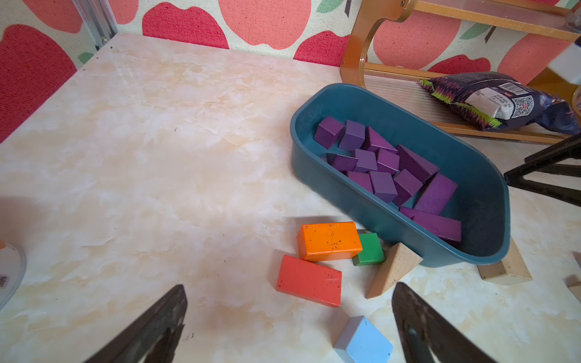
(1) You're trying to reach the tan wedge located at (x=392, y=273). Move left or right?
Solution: right
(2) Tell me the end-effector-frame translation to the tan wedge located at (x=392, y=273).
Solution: right 3.9 in; down 3.0 in; forward 2.8 in
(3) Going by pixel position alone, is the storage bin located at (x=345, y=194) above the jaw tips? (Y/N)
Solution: Y
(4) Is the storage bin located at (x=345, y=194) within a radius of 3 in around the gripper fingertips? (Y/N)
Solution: N
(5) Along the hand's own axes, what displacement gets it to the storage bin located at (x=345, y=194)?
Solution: right 2.5 in; down 1.0 in; forward 4.9 in
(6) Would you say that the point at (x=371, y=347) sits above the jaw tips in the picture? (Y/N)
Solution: N
